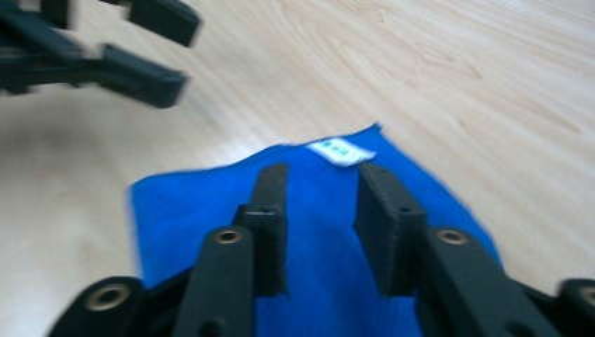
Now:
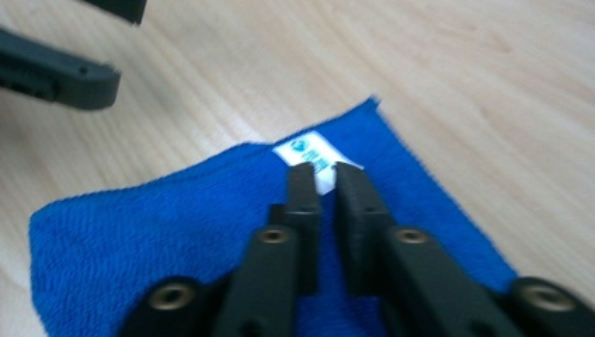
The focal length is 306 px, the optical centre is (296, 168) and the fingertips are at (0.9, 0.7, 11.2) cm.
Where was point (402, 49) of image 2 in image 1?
[396, 75]
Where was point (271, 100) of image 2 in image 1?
[294, 114]
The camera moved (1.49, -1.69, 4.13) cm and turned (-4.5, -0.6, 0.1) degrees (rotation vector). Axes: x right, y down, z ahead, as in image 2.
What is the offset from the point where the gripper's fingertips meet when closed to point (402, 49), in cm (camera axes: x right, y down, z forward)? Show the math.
Match in image 1: (396, 75)
Lens distortion: small
With the camera's turn undone = (396, 75) rotated by (4.5, 0.6, -0.1) degrees = (402, 47)
Parallax in y = 47 - 49 = -2 px, too small to triangulate
Depth by eye ≈ 18.7 cm
Right of the camera = (x - centre x) · depth / focal length = (402 - 296) · 18.7 / 306 = 6.5 cm
Down from the camera = (y - centre y) · depth / focal length = (49 - 168) · 18.7 / 306 = -7.3 cm
Offset = (right, down, depth) - fingertips = (6.5, -7.3, 18.7) - (0.9, 0.7, 11.2) = (5.6, -8.0, 7.5) cm
Between the fingers? no
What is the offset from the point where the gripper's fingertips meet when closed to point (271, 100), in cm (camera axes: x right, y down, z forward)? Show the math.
Match in image 1: (294, 114)
Lens distortion: small
With the camera's turn undone = (294, 114) rotated by (4.5, 0.6, -0.1) degrees = (297, 89)
Parallax in x = 297 - 271 = 26 px
Pixels from centre = 297 - 296 = 1 px
Depth = (focal length · move right - pixels from centre · move ahead) / parallax = (306 · 1.49 - 1 · 4.13) / 26 = (455.94 - 4.13) / 26 = 451.81 / 26 = 17.4 cm
Right of the camera = (x - centre x) · depth / focal length = (271 - 296) · 17.4 / 306 = -1.4 cm
Down from the camera = (y - centre y) · depth / focal length = (100 - 168) · 17.4 / 306 = -3.9 cm
Offset = (right, down, depth) - fingertips = (-1.4, -3.9, 17.4) - (0.9, 0.7, 11.2) = (-2.3, -4.6, 6.2) cm
Between the fingers? no
